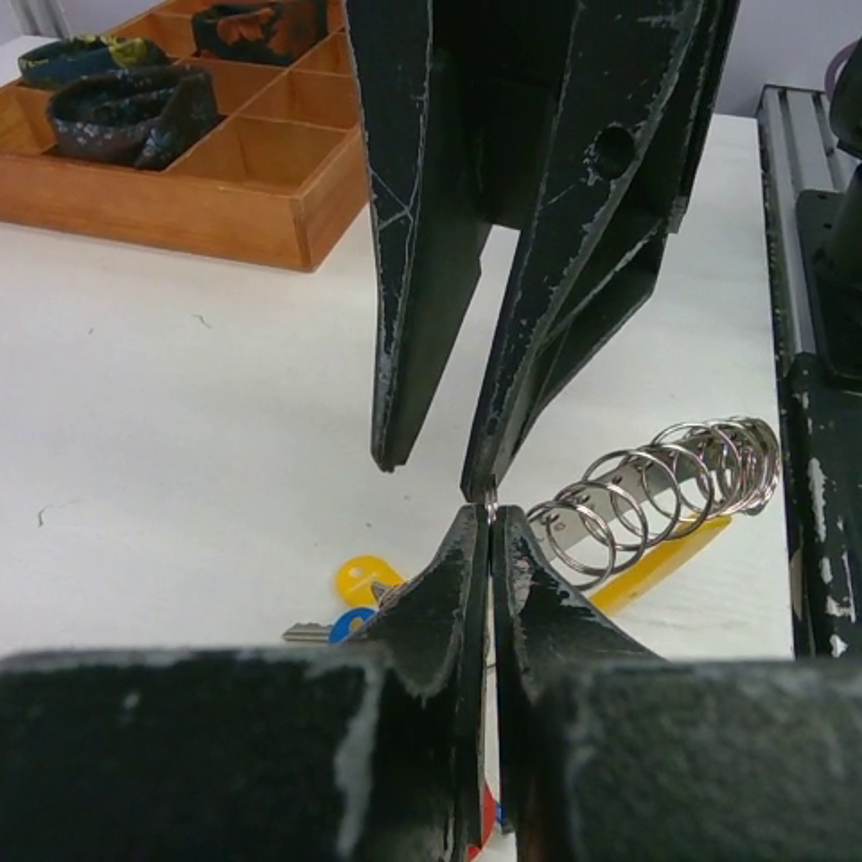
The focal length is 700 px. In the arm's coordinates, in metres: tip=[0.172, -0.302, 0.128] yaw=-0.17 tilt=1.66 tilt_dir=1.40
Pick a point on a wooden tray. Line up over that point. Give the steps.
Wooden tray: at (295, 211)
Going straight down, the gripper lands at: (499, 739)
Offset right in the image ≈ -0.113 m
Offset up in the image ≈ 0.267 m
Image right, in the arm's axes = (cos(yaw), sin(yaw)) = (cos(-0.17), sin(-0.17)) = (0.986, -0.169)
Image up, in the arm's axes = (-sin(yaw), cos(yaw)) = (0.169, 0.986)
Move = offset right × image right + offset up × image up = -0.113 × (0.986, -0.169) + 0.267 × (0.169, 0.986) = (-0.066, 0.282) m
Target = tip + move = (0.172, -0.302) + (-0.066, 0.282) = (0.106, -0.020) m
Length of the move = √((-0.066)² + 0.282²) = 0.290 m
Lined up before moving (within 0.02 m)? 0.290 ≥ 0.02, so no
